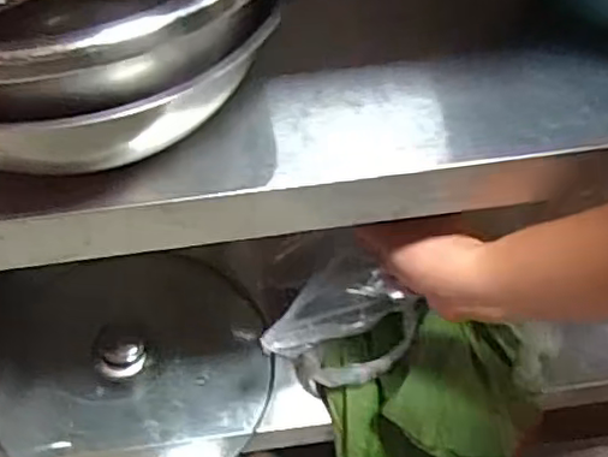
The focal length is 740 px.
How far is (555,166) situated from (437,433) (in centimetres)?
22.7

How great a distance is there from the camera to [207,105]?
410mm

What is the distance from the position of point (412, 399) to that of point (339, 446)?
0.089 m

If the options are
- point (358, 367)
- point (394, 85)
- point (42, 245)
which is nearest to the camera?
point (42, 245)

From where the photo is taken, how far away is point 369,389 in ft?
2.030

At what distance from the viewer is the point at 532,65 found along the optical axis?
1.619 feet

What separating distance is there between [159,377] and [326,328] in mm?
190

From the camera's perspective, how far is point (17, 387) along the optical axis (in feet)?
2.039

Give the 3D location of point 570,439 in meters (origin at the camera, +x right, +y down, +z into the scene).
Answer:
(0.322, 0.260, 0.943)

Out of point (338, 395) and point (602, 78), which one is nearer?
point (602, 78)

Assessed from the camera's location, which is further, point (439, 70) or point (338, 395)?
point (338, 395)

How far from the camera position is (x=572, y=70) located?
0.491 metres

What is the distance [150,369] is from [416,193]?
32.7cm

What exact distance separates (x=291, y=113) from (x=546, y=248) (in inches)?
6.64

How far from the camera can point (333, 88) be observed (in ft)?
1.544

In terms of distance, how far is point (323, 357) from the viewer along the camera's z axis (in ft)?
2.060

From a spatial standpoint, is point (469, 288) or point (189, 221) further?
point (469, 288)

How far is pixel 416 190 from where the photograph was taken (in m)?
0.435

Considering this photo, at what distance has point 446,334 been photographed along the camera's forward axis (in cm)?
61.2

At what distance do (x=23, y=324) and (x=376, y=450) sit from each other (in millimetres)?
370

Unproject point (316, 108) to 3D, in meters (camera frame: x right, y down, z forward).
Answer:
(0.006, -0.073, 0.457)

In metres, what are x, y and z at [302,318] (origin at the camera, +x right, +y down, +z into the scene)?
(-0.003, 0.066, 0.542)

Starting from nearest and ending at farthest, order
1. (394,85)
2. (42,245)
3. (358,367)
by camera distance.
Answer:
1. (42,245)
2. (394,85)
3. (358,367)
